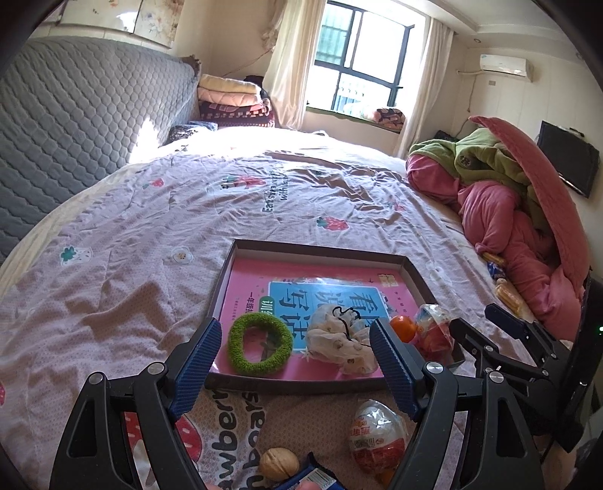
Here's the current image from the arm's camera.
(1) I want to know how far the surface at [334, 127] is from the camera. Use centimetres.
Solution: 249.6
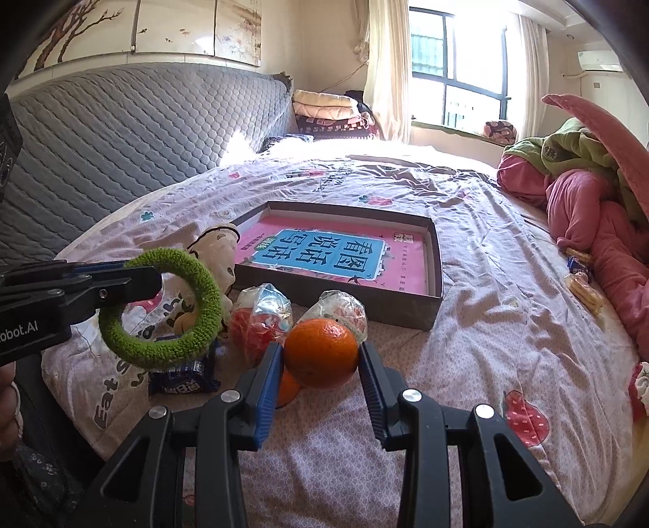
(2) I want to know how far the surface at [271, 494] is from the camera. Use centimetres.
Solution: 11.2
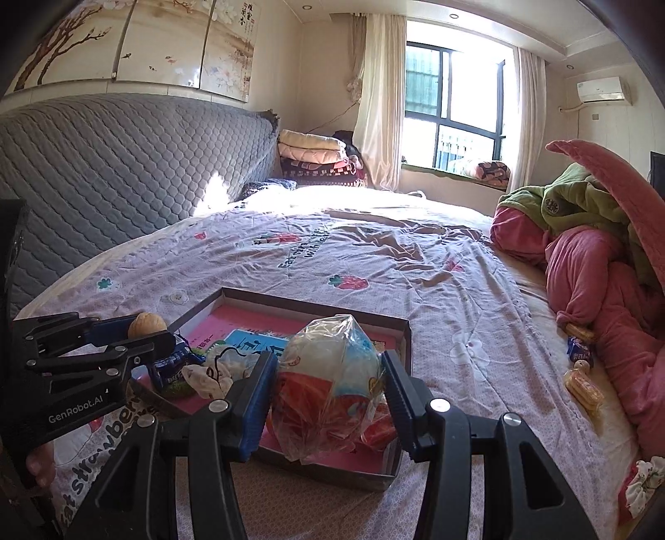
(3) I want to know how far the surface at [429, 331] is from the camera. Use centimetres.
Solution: 36.6
